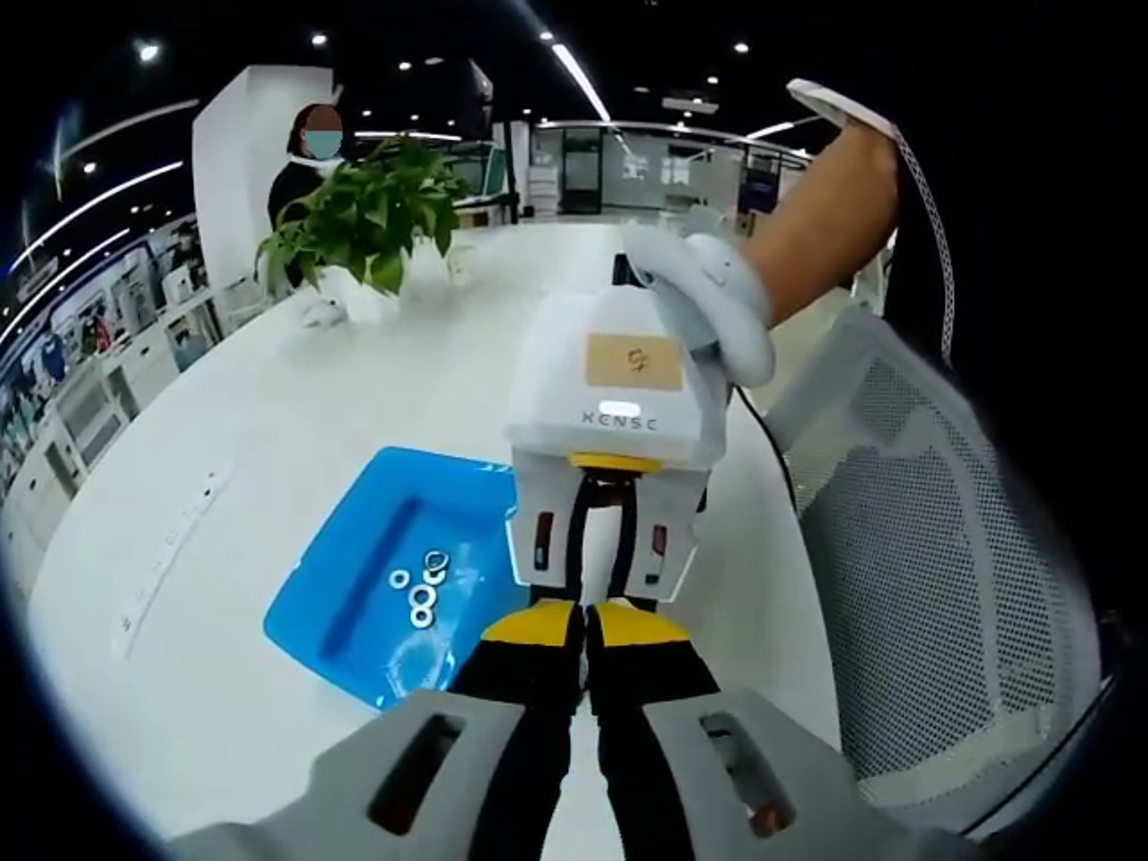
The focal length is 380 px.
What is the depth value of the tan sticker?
9.8cm.
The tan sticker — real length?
2.5cm.
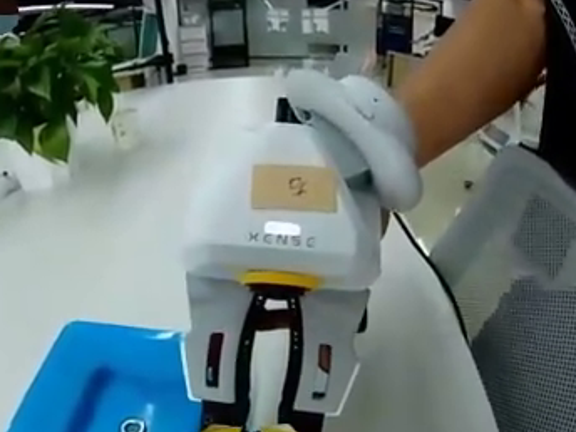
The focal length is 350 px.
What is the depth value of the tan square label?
10.7cm.
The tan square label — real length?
2.7cm.
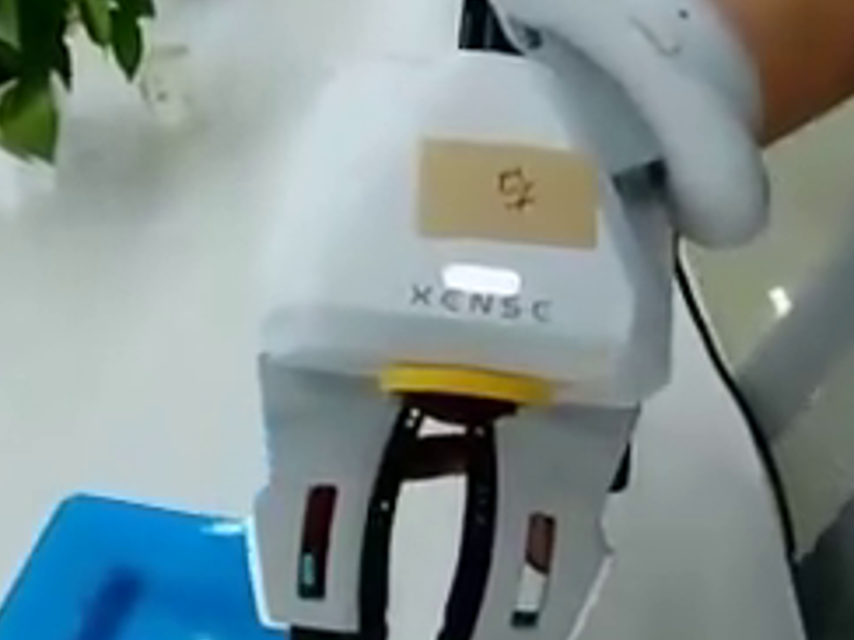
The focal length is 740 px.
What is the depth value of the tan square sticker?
10.1cm.
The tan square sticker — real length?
2.6cm.
